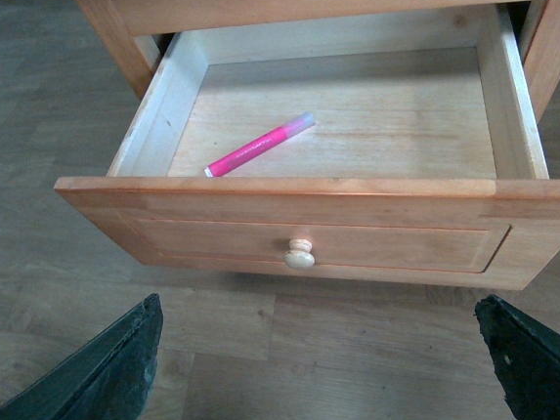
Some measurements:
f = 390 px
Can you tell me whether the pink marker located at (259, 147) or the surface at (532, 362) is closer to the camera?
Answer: The surface at (532, 362).
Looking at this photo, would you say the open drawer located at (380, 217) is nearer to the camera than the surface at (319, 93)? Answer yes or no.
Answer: Yes.
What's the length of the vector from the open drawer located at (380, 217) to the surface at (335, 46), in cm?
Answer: 29.1 cm.
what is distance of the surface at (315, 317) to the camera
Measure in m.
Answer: 0.618 m.
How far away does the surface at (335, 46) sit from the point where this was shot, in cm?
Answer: 47.4 cm.
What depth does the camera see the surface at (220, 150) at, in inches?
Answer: 17.3 in.
